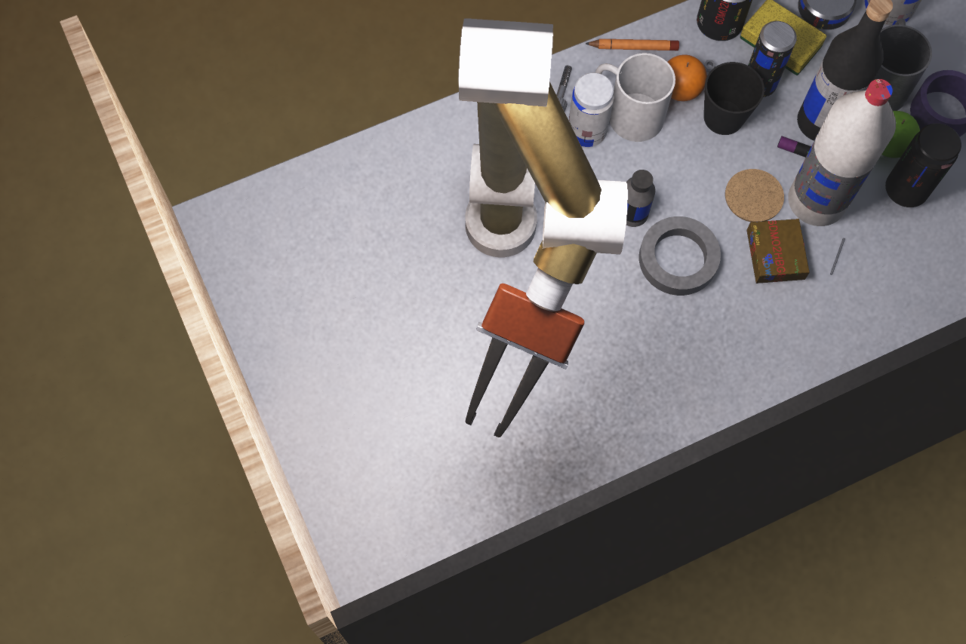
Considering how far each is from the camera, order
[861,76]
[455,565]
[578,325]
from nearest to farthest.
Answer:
[455,565]
[578,325]
[861,76]

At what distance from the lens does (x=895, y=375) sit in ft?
4.703

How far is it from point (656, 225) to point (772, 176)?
203mm

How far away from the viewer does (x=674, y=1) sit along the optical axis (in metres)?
2.770

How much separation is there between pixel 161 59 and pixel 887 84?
5.422 ft

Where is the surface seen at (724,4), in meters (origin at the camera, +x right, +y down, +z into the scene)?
(0.362, -0.476, 1.893)

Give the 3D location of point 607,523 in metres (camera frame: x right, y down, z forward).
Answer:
(0.144, 0.234, 1.464)

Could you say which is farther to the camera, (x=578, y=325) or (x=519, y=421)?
(x=519, y=421)

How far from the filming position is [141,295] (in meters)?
2.511

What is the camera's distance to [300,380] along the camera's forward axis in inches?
70.06

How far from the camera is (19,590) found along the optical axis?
7.556 ft

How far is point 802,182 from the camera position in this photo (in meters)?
1.811

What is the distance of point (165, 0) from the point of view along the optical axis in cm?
276.0

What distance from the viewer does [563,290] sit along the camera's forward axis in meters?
1.408

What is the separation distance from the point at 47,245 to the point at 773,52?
4.930 feet

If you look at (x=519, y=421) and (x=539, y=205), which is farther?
(x=539, y=205)

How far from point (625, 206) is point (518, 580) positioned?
1.626ft
